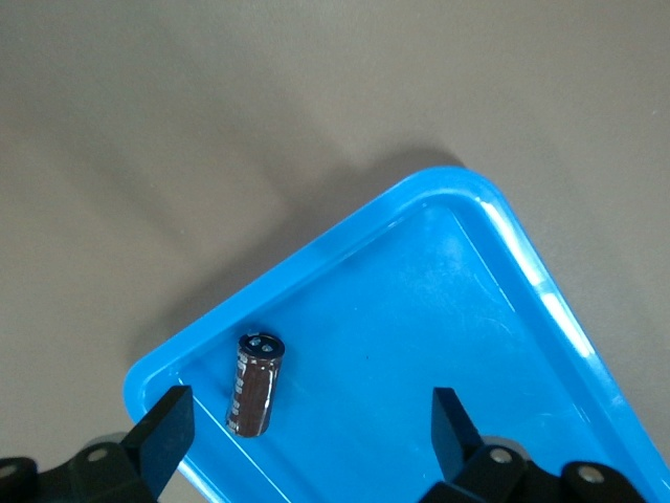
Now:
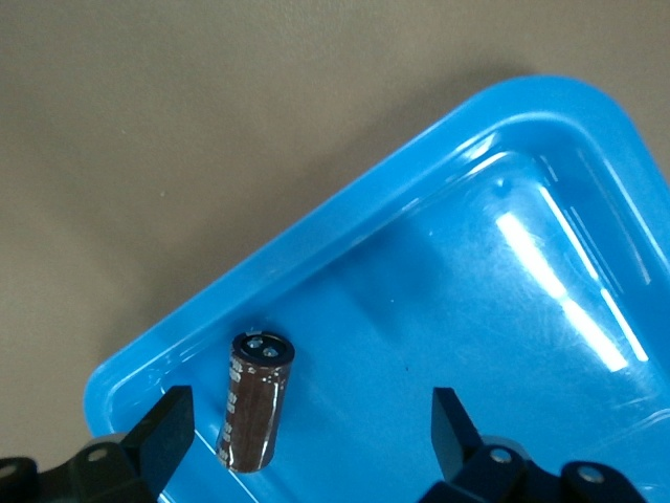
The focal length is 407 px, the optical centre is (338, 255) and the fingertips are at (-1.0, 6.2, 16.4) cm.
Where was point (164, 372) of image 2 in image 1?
[182, 367]
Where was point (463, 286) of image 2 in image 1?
[406, 298]
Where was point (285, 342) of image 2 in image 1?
[277, 340]
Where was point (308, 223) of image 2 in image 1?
[296, 257]
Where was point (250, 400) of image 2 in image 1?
[253, 384]
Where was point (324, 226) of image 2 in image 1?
[307, 259]
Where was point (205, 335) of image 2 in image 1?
[216, 338]
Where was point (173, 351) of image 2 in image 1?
[193, 350]
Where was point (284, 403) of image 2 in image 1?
[277, 385]
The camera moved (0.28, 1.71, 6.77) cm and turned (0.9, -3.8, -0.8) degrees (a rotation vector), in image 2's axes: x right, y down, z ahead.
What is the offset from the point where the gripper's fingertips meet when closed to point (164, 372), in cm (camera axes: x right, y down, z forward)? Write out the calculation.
Same point in image 1: (182, 367)
Lens distortion: small
With the camera's turn undone = (182, 367) rotated by (-0.9, 3.8, 0.8) degrees = (210, 369)
Disparity in x = 210 - 164 = 46 px
Pixels from centre = 210 - 338 = -128 px
Depth = (focal length · move right - pixels from centre · move ahead) / disparity = (407 · 0.28 - (-128) · 6.77) / 46 = (113.96 - (-866.56)) / 46 = 980.52 / 46 = 21.3 cm
Right of the camera = (x - centre x) · depth / focal length = (164 - 338) · 21.3 / 407 = -9.1 cm
Down from the camera = (y - centre y) · depth / focal length = (372 - 255) · 21.3 / 407 = 6.1 cm
From the fingertips = (right, down, depth) - fingertips = (-9.1, 6.1, 21.3) - (-1.0, 6.2, 16.4) = (-8.1, -0.1, 4.9) cm
Between the fingers? no
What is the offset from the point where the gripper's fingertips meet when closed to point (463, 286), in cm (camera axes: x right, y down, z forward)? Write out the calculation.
Same point in image 1: (406, 298)
Lens distortion: small
With the camera's turn undone = (406, 298) rotated by (-0.9, 3.8, 0.8) degrees = (434, 306)
Disparity in x = 434 - 463 = -29 px
Pixels from centre = 434 - 338 = 96 px
Depth = (focal length · move right - pixels from centre · move ahead) / disparity = (407 · 0.28 - 96 · 6.77) / (-29) = (113.96 - 649.92) / (-29) = -535.96 / (-29) = 18.5 cm
Right of the camera = (x - centre x) · depth / focal length = (463 - 338) · 18.5 / 407 = 5.7 cm
Down from the camera = (y - centre y) · depth / focal length = (286 - 255) · 18.5 / 407 = 1.4 cm
From the fingertips = (right, down, depth) - fingertips = (5.7, 1.4, 18.5) - (-1.0, 6.2, 16.4) = (6.7, -4.8, 2.1) cm
Between the fingers? no
